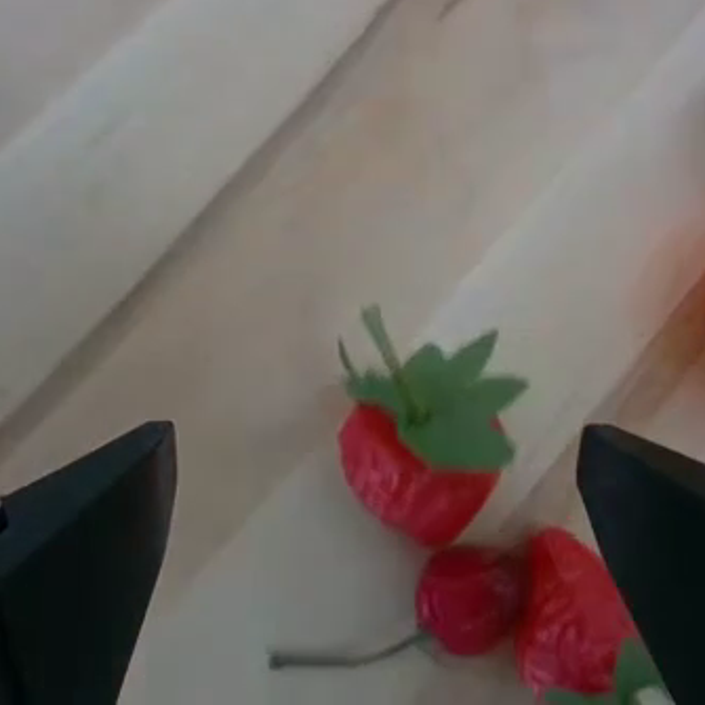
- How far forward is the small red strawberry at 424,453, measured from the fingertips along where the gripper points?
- 1.3 cm
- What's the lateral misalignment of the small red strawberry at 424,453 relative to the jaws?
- 0.9 cm to the right
